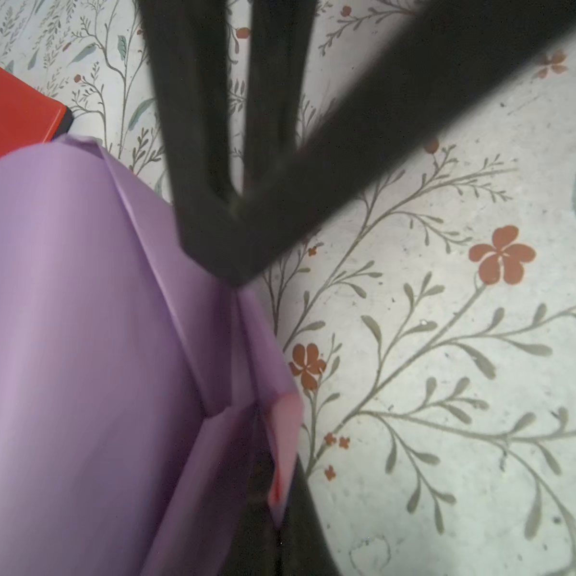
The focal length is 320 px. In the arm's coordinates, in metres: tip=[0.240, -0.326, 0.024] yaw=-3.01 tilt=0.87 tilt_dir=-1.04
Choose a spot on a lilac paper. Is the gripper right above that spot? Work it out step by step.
Lilac paper: pixel (66, 378)
Spot straight below the gripper: (304, 459)
Error right in the picture ≈ -0.027 m
Error up in the picture ≈ 0.024 m
Picture right, in the arm's axes = (cos(yaw), sin(yaw)) = (cos(-3.01), sin(-3.01)) = (-0.991, -0.131)
Picture up, in the arm's axes = (-sin(yaw), cos(yaw)) = (0.131, -0.991)
Move = error right × picture right + error up × picture up = -0.027 × (-0.991, -0.131) + 0.024 × (0.131, -0.991) = (0.030, -0.020) m
New position = tip + move = (0.240, -0.326) + (0.030, -0.020) = (0.270, -0.346) m
Length of the move = √(0.030² + (-0.020)²) = 0.036 m
Lined up (within 0.02 m)? 0.036 ≥ 0.02, so no
